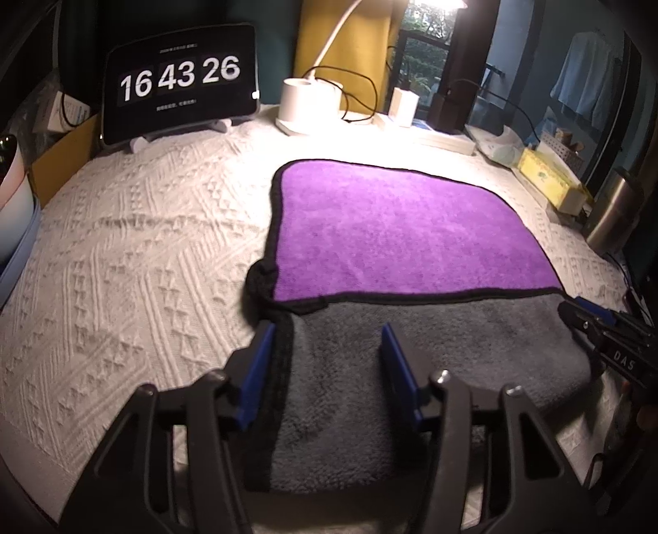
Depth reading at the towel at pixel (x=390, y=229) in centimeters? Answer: 19.8 centimetres
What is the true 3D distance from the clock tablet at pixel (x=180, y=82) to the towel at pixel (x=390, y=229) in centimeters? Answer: 36.1 centimetres
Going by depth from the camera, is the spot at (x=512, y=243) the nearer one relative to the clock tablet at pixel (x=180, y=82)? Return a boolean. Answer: true
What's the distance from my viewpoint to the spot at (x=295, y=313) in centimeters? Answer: 13.1 centimetres
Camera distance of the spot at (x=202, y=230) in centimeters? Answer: 17.4 centimetres
